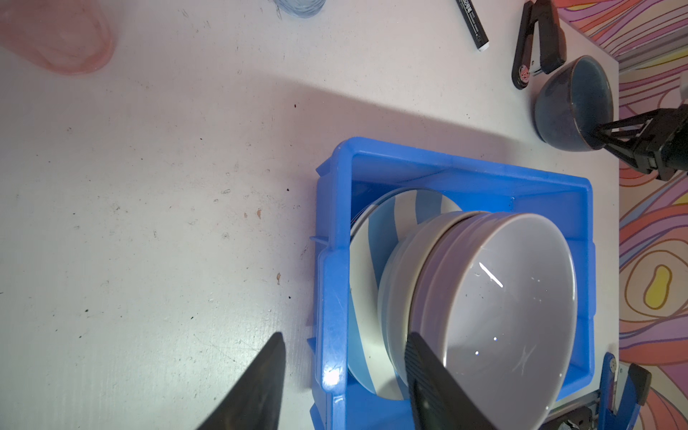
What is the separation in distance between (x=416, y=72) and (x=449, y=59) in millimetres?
70

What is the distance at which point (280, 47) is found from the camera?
0.249 metres

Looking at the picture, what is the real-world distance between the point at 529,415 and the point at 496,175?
0.607 ft

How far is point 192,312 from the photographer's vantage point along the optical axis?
0.697 ft

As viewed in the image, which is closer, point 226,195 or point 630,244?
point 226,195

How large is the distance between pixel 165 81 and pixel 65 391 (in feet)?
0.778

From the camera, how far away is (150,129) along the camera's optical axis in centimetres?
20.3

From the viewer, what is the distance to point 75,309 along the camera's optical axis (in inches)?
7.16

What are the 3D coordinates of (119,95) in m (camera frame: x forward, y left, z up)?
(0.195, 0.185, 0.087)

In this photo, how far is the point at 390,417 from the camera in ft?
0.745

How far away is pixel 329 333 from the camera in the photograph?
0.163 m

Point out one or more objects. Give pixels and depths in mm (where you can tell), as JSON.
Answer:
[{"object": "pink tumbler", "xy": [59, 37]}, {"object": "lavender bowl", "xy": [502, 297], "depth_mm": 224}]

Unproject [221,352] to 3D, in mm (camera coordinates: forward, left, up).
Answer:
(221, 115, -122)

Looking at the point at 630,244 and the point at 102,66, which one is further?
the point at 630,244

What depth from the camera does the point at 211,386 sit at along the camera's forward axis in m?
0.218

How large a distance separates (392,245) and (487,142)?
0.261 meters

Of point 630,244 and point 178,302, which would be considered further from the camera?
point 630,244

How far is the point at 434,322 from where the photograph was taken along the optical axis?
0.467ft
